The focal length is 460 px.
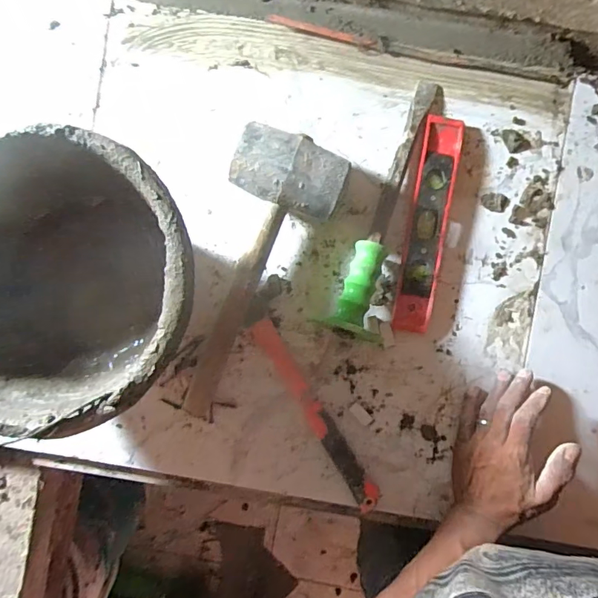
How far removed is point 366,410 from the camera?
0.499 m

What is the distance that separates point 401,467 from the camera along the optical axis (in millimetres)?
500

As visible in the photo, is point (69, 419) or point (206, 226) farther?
point (206, 226)

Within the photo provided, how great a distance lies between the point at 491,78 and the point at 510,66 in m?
0.026

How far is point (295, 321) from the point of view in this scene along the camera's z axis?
0.499 meters

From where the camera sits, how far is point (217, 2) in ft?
1.633

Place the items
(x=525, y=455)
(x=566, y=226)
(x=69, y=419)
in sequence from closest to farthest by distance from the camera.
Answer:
(x=69, y=419)
(x=525, y=455)
(x=566, y=226)

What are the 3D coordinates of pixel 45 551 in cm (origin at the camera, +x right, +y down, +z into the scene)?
(-31.1, 31.0, 56.5)

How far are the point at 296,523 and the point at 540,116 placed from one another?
1.131m

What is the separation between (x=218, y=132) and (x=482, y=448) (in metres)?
0.428

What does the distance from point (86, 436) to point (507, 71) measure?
60.2 centimetres

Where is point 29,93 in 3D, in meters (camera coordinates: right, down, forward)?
(-0.416, -0.317, 0.712)

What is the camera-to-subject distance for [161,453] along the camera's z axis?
1.632 feet

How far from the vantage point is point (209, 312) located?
502 millimetres

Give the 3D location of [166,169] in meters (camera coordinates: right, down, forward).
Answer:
(-0.145, -0.141, 0.502)

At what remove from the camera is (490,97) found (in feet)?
1.615

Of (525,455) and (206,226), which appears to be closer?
(525,455)

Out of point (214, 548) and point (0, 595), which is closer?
point (0, 595)

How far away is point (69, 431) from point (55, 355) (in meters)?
0.101

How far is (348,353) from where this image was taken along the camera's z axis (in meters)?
0.500

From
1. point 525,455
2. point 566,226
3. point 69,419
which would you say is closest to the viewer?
point 69,419

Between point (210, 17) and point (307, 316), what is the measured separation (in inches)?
13.32

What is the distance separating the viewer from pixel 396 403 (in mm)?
501
